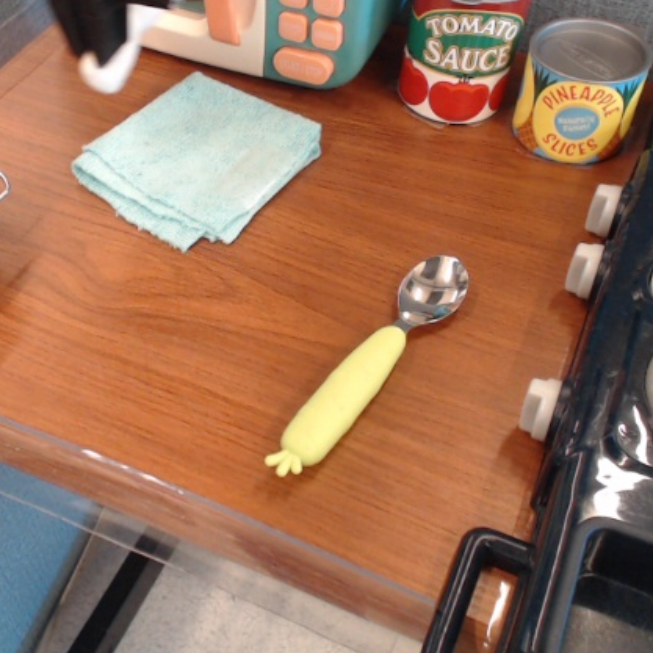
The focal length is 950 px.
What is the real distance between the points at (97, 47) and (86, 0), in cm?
2.8
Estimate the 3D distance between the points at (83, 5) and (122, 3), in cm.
3.9
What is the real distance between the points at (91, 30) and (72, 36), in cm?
1.3
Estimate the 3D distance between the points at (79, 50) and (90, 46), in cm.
0.8
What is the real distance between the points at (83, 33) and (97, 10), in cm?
2.9
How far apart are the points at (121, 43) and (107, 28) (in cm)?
1.0
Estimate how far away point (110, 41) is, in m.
0.484
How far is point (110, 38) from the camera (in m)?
0.482
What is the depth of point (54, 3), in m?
0.480
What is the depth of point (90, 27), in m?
0.500
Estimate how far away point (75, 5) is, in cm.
48.4
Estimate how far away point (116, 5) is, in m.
0.465
